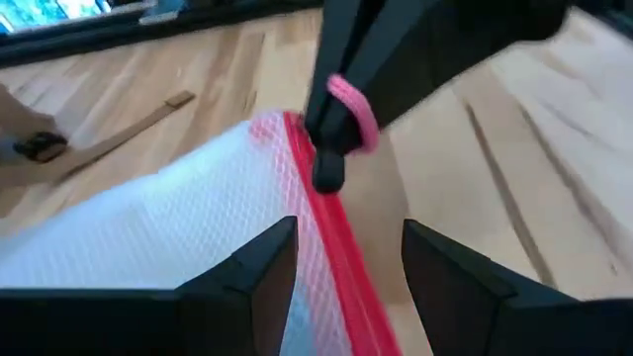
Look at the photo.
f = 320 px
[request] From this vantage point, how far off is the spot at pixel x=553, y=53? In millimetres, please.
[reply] 258 mm.
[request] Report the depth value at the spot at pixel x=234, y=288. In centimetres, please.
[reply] 6.0 cm.
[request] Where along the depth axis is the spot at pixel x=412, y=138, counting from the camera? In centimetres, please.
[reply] 20.9 cm.
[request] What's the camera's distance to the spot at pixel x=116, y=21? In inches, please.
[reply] 17.0 in.
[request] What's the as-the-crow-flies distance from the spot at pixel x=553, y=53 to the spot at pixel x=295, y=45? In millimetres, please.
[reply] 231 mm.
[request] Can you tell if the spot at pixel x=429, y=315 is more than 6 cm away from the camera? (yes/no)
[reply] Yes.
